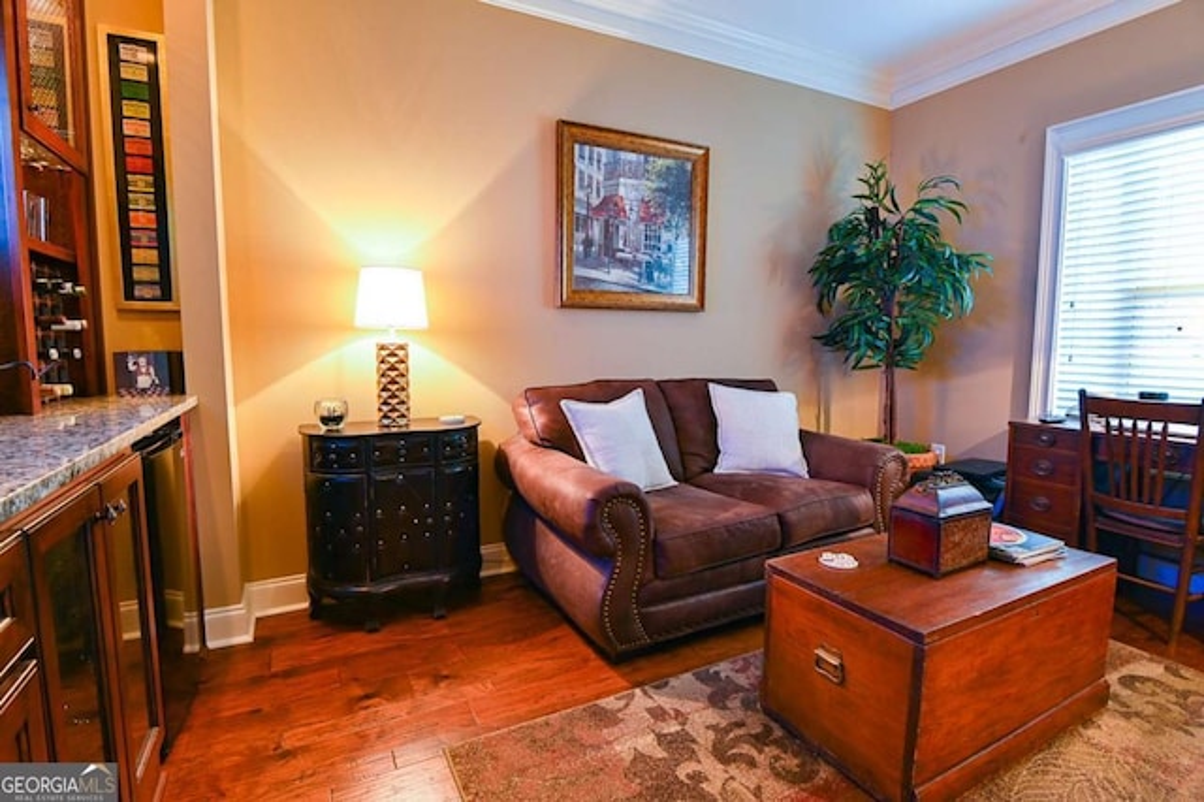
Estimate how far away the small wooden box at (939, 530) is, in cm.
168.6
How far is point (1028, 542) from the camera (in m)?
1.802
